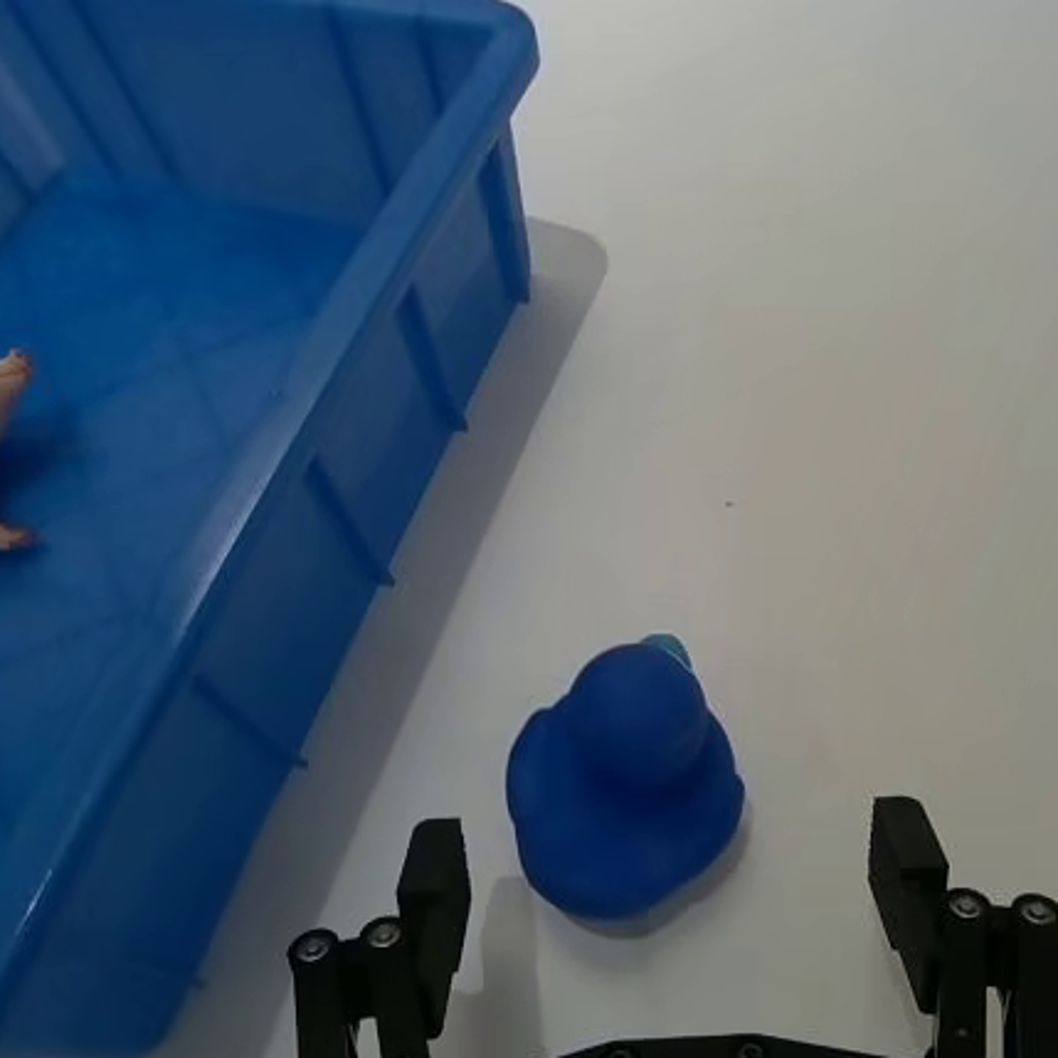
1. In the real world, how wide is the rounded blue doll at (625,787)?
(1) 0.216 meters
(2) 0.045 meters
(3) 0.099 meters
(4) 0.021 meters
(2) 0.045 meters
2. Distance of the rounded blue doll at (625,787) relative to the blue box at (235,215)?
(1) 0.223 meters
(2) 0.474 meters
(1) 0.223 meters
